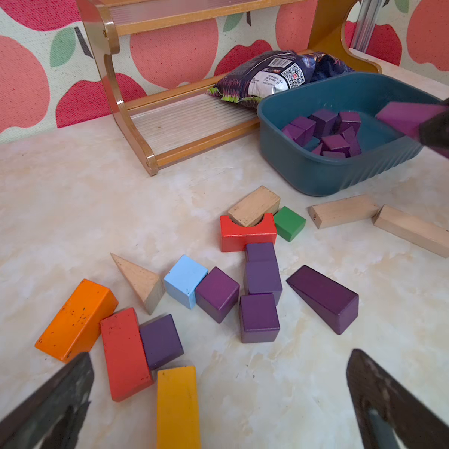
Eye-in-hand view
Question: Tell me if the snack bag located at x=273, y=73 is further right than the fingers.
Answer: Yes

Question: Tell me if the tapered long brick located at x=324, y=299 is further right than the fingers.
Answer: Yes

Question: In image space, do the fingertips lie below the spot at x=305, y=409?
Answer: No

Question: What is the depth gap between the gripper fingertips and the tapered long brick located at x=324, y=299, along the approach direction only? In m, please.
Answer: 0.110

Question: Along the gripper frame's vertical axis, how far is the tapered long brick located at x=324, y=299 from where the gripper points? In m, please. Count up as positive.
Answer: -0.075

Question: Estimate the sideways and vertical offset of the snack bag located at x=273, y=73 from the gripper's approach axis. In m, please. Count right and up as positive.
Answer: [0.090, 0.101]

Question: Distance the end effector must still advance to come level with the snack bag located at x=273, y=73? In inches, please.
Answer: 15.2

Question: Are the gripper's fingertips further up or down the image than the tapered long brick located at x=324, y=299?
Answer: Down

